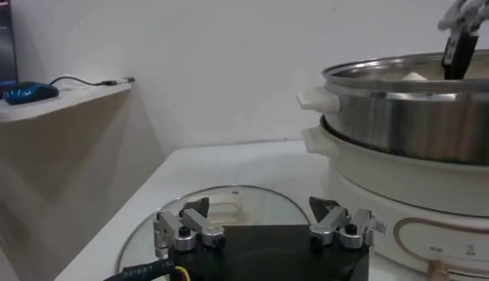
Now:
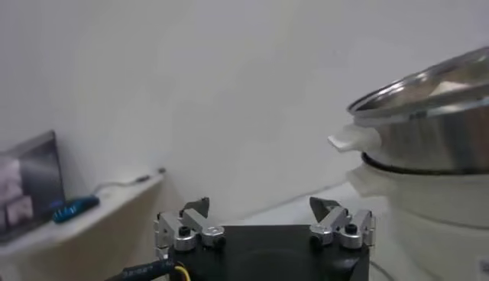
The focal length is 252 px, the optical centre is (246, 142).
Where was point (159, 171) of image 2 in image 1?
[127, 80]
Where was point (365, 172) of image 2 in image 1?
[318, 132]
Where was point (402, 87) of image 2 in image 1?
[378, 66]
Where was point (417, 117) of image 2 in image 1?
[377, 96]
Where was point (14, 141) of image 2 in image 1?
out of view
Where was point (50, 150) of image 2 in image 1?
[4, 21]
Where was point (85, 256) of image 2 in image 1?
[36, 144]
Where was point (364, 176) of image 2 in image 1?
[315, 136]
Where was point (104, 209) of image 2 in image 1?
[63, 102]
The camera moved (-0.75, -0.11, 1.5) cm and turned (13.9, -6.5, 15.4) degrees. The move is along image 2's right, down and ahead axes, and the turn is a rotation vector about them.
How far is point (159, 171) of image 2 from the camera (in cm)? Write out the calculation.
Match in image 1: (127, 80)
Lens distortion: small
Without the rotation = (127, 80) rotated by (-13.9, 6.5, -15.4) degrees = (158, 171)
Shift in x = 158 - 159 = -1 px, too small to triangulate
Estimated depth ≈ 71.0 cm
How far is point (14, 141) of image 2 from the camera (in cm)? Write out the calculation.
Match in image 1: out of view, so can't triangulate
Estimated depth ≈ 74.8 cm
